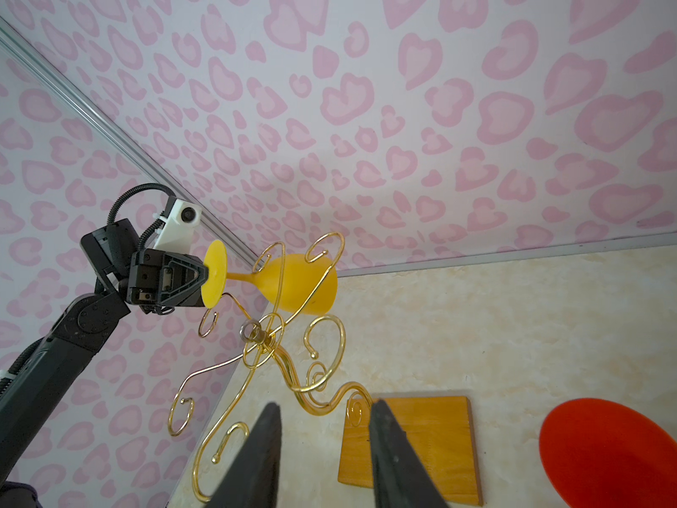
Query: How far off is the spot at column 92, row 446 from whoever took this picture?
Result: It's 63.2 cm away.
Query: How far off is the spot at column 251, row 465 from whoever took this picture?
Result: It's 6.6 cm away.
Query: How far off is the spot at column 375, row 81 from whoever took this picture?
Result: It's 43.2 cm away.
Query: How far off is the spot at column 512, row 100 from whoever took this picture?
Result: It's 39.0 cm away.
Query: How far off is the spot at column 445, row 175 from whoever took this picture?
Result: It's 50.6 cm away.
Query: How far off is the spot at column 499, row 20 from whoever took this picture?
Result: It's 33.7 cm away.
